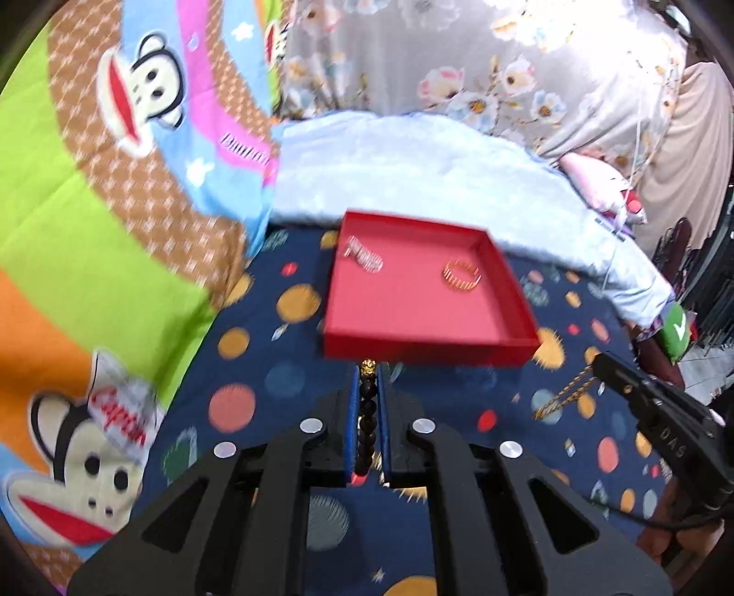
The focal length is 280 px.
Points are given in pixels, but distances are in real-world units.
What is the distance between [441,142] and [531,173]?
37.5 cm

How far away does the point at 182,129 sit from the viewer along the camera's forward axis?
329 millimetres

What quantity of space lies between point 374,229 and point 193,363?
328mm

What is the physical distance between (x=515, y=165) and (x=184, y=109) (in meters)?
1.061

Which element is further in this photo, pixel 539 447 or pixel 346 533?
pixel 539 447

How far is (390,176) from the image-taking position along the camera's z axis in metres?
0.571

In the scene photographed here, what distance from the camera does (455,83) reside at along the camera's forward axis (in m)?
0.835

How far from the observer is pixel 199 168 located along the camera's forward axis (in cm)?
37.1

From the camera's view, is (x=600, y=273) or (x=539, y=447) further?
(x=600, y=273)

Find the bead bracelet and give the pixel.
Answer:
(368,413)

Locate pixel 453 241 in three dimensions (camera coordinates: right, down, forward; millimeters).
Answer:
(145, -96, 458)

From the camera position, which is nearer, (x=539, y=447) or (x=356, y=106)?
(x=539, y=447)

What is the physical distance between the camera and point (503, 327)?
35.1 cm

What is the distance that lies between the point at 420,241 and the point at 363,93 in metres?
0.870

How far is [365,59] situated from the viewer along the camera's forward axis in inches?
31.12

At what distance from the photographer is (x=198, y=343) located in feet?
0.927

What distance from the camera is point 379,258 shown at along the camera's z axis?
0.422 m

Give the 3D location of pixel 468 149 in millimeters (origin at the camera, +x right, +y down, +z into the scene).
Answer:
(365, -538, 876)
